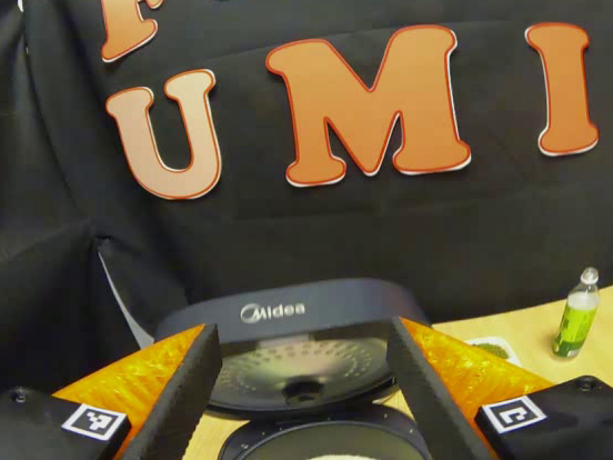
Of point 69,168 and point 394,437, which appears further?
point 69,168

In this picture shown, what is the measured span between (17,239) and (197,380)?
84.0 cm

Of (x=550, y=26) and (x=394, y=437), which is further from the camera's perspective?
(x=550, y=26)

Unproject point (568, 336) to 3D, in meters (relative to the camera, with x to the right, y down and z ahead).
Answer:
(0.467, 0.241, 0.488)

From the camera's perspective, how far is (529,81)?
21.44 inches

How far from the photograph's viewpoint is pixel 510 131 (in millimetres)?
594

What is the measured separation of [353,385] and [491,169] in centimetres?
53.2

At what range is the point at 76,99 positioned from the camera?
2.497 feet

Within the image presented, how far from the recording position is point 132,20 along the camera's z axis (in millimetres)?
644

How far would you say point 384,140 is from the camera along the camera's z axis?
655mm

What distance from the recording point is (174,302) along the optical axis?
1.063m

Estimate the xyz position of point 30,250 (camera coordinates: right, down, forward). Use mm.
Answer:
(-676, 90, 686)

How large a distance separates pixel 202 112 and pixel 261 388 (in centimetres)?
63.7

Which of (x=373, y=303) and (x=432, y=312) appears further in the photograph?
(x=432, y=312)

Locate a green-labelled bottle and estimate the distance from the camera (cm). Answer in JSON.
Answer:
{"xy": [578, 315], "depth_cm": 46.6}

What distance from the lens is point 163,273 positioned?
39.35 inches

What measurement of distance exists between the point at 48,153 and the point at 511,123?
3.791 feet

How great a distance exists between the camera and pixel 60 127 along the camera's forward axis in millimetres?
784
